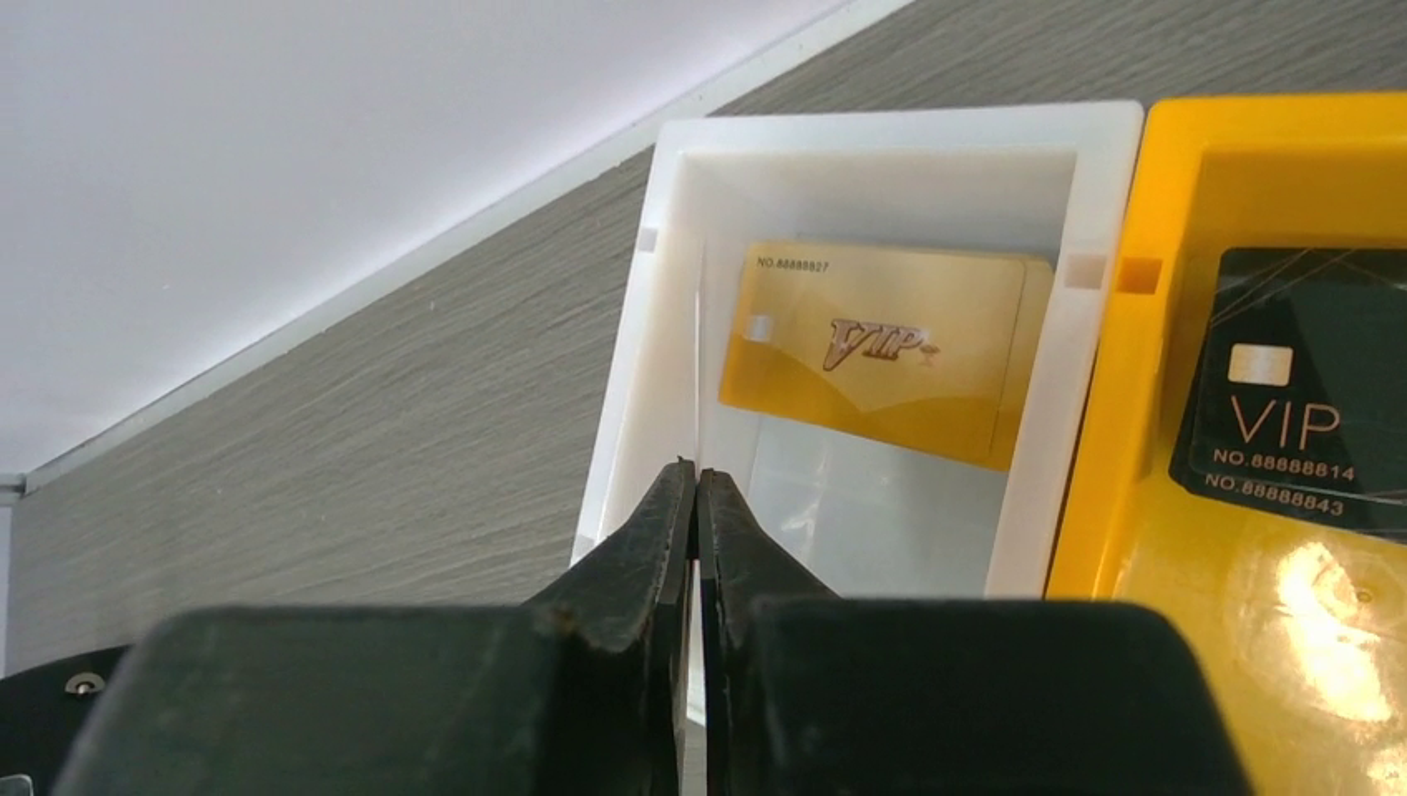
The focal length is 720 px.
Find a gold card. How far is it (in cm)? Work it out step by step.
Location: (881, 344)
Opposite edges: (861, 435), (903, 251)
Size in pixels = √((903 - 861)² + (435 - 251)²) = 189 px
Physical size ≈ 5.4 cm
Depth = focal length · physical size / size in pixels = 720 · 5.4 / 189 = 20.6 cm
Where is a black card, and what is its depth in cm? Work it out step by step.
Location: (1296, 413)
Opposite edges: (1295, 249), (1295, 488)
Size in pixels = 488 - 249 = 239 px
Physical size ≈ 5.3 cm
Depth = focal length · physical size / size in pixels = 720 · 5.3 / 239 = 16.0 cm
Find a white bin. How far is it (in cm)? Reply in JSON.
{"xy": [906, 523], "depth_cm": 23.0}
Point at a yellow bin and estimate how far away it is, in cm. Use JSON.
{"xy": [1268, 169], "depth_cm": 13.3}
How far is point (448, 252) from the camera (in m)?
0.373
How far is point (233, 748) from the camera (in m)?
0.030
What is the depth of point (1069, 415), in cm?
14.0
